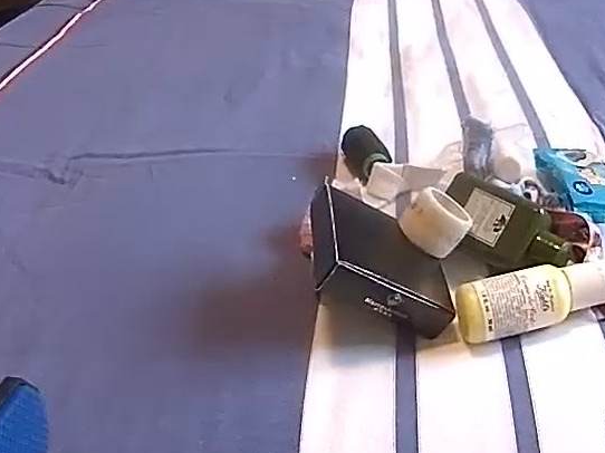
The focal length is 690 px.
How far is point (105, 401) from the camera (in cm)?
32.4
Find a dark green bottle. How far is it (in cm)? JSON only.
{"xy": [514, 237], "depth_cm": 37.0}
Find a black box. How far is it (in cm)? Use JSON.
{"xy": [365, 261], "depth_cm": 32.4}
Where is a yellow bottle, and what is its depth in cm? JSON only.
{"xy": [520, 302], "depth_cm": 32.1}
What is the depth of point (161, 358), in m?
0.35
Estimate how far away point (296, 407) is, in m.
0.31
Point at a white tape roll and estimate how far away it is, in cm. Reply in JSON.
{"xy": [433, 221], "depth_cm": 36.3}
